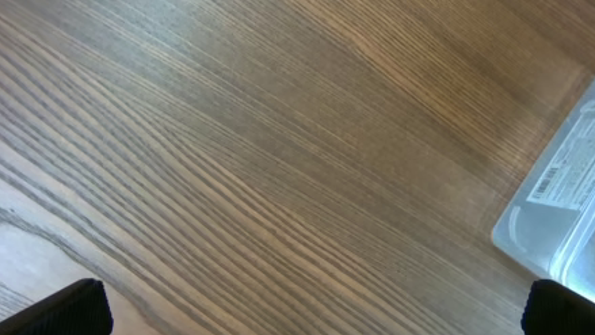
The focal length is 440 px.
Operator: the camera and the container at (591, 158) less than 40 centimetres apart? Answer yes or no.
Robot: Yes
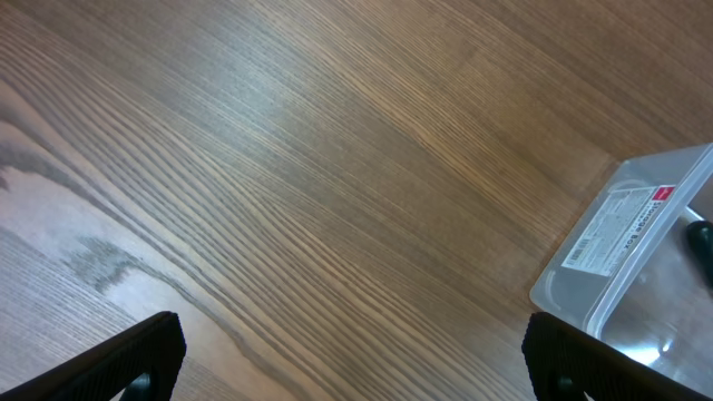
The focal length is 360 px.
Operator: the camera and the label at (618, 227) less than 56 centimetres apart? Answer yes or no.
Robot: Yes
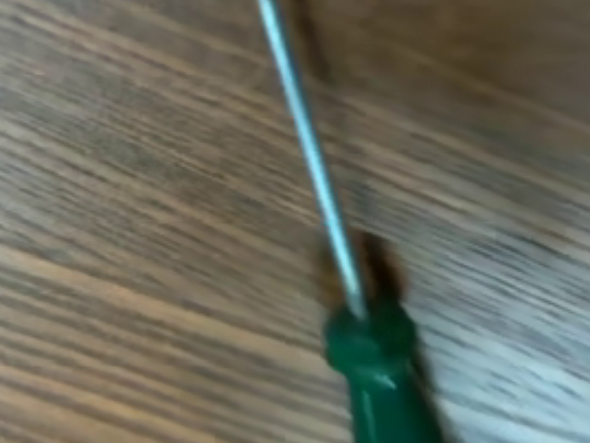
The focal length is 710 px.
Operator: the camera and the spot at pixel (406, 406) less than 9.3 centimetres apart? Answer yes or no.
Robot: No
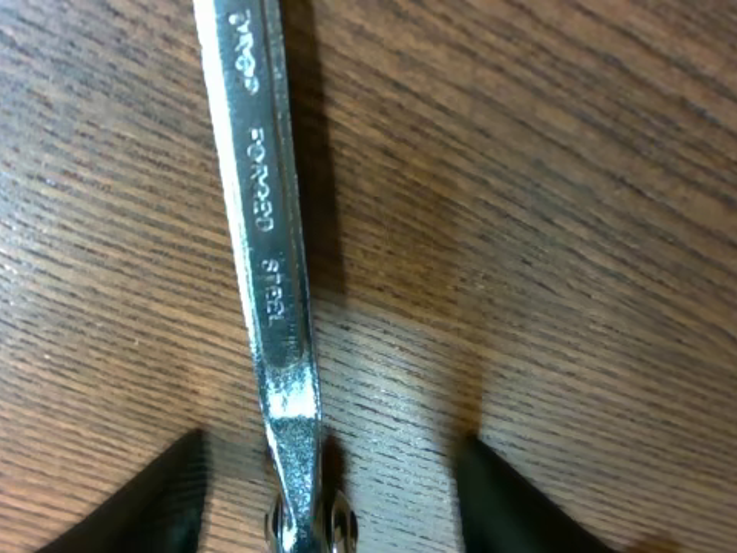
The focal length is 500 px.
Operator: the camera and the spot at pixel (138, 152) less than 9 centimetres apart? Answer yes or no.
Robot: Yes
